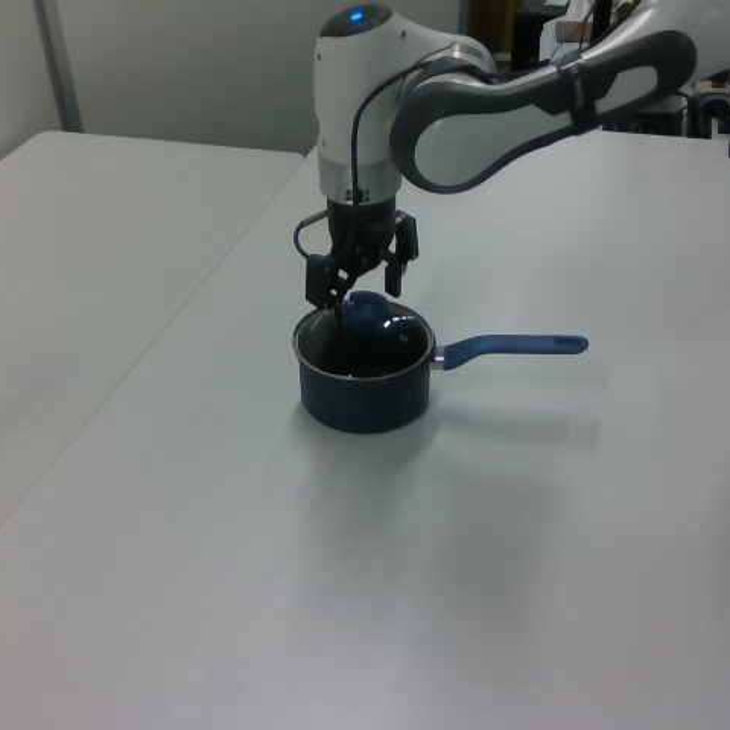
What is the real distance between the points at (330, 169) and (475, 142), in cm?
18.1
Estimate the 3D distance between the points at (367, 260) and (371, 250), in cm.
1.6
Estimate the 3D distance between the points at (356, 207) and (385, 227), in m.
0.04
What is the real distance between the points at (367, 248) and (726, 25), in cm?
40.4
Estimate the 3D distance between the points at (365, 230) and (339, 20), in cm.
21.4
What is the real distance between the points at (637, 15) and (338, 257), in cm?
37.4
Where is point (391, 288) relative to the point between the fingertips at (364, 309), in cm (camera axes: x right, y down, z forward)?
3.4, -2.6, 1.2
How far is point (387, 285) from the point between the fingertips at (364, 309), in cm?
4.5
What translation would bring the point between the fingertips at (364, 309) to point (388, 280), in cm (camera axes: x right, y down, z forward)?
3.0, -3.5, 1.0
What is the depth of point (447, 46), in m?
0.86
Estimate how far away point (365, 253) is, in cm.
102.5
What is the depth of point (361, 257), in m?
1.01
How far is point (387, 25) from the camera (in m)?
0.84
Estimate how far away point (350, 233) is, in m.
0.98
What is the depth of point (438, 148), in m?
0.80
